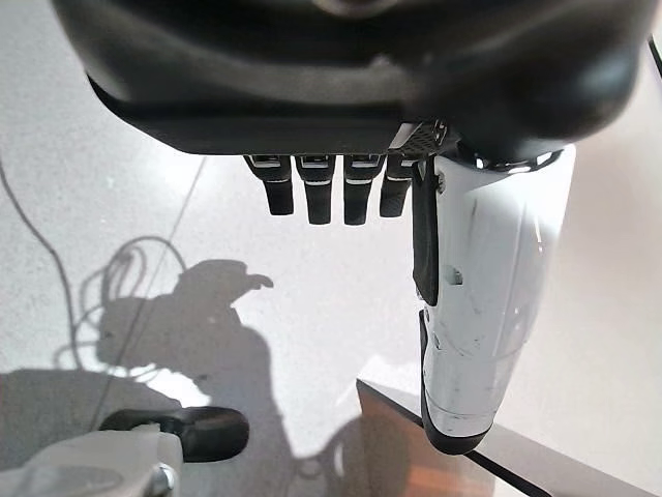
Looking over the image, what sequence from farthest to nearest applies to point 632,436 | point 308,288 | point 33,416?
point 632,436, point 308,288, point 33,416

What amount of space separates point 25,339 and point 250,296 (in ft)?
0.917

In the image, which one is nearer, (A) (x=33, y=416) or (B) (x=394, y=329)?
(A) (x=33, y=416)

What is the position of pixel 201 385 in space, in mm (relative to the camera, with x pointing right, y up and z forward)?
(-194, -199, 470)

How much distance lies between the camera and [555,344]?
771 millimetres

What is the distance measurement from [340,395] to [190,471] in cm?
22.9

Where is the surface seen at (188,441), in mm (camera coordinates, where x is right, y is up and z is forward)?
(-184, -242, 410)

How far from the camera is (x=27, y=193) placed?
461 mm

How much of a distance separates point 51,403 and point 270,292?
0.300 meters

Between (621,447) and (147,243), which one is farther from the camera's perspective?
(621,447)

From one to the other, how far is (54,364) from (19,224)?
0.637ft

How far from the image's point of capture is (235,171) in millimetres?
587

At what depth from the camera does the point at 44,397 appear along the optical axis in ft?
1.339

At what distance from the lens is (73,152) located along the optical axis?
1.635 feet

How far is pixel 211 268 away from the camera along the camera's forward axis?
0.521 m

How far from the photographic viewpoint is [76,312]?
0.443m

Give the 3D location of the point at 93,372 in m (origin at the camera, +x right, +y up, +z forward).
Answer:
(-0.317, -0.166, 0.431)

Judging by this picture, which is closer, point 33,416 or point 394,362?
point 33,416

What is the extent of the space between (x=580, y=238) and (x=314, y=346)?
0.801 meters

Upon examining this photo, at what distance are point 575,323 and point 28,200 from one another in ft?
3.593

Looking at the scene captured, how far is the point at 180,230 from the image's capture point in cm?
52.0

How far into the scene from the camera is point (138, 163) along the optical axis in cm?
52.9

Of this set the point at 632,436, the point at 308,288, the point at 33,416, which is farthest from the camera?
the point at 632,436
